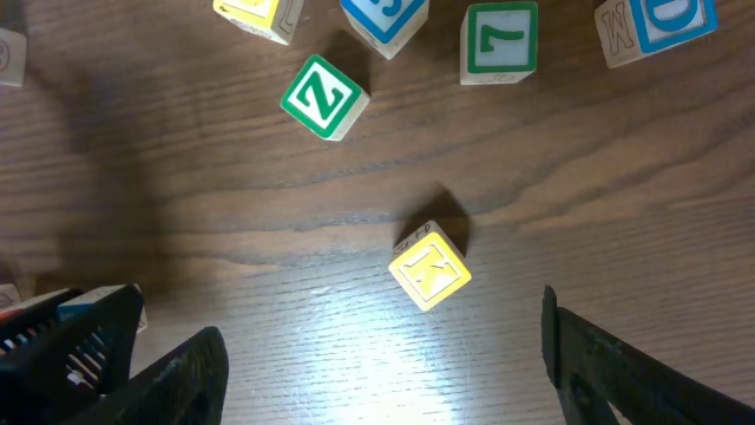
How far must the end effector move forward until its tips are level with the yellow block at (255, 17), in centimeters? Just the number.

12.6

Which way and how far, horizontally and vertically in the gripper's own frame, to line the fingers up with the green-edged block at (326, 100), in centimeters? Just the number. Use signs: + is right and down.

(-2.3, -4.4)

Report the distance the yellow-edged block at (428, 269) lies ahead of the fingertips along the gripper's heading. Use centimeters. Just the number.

8.6

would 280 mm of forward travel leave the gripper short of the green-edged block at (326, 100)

no

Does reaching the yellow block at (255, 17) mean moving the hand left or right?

left

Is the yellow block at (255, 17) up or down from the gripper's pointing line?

up

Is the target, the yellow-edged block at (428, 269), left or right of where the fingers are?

right

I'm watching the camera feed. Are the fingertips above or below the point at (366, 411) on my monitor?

above

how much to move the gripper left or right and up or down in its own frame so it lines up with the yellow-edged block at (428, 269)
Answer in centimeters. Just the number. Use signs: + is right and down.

(2.6, 3.2)

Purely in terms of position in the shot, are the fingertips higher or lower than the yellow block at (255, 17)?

lower

